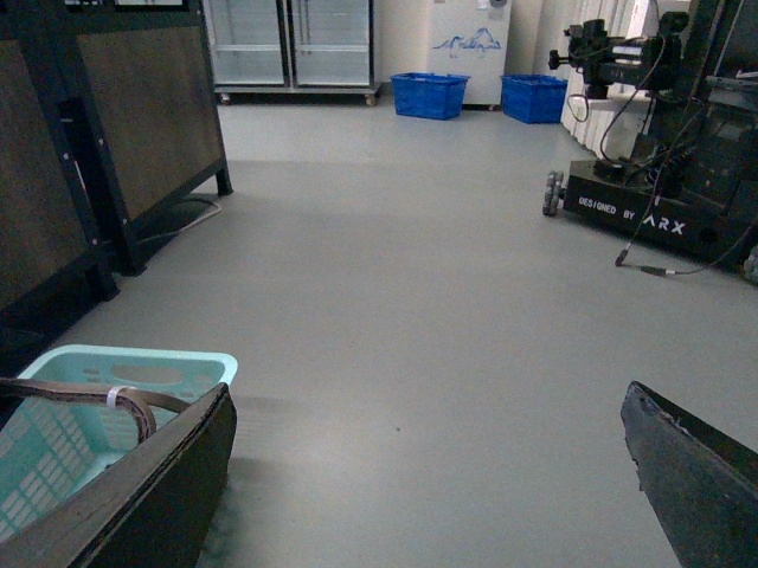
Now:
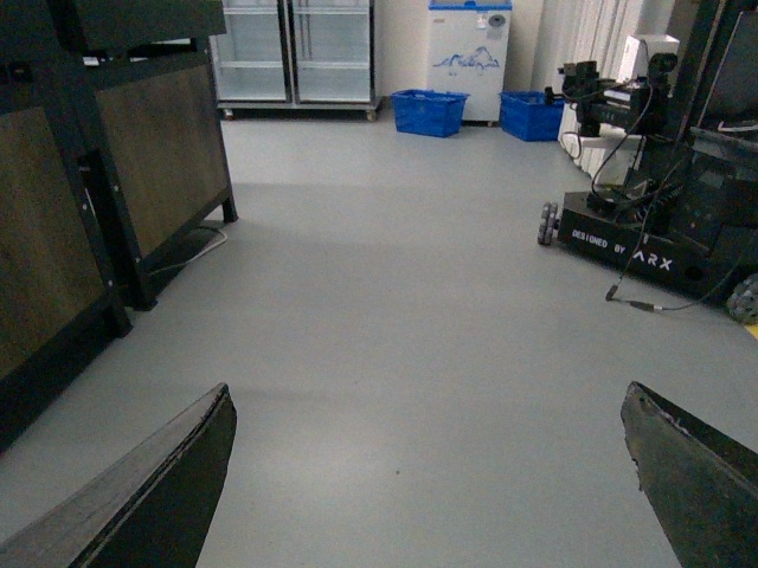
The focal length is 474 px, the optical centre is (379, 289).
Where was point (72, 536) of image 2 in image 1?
on the gripper
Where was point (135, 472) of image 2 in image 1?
on the gripper
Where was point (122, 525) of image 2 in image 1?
on the gripper
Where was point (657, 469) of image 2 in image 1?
on the gripper
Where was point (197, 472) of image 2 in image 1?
on the gripper
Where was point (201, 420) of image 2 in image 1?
on the gripper
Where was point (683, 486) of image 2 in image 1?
on the gripper
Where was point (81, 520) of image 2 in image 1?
on the gripper
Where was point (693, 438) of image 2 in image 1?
on the gripper
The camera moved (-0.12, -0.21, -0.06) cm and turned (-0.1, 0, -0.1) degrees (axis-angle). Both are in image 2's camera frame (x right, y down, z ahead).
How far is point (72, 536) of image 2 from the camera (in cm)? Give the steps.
Match in image 1: it moves with the camera, so can't triangulate
Depth ≈ 6.1 cm
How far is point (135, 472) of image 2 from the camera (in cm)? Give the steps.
Match in image 1: it moves with the camera, so can't triangulate
Depth ≈ 7.2 cm
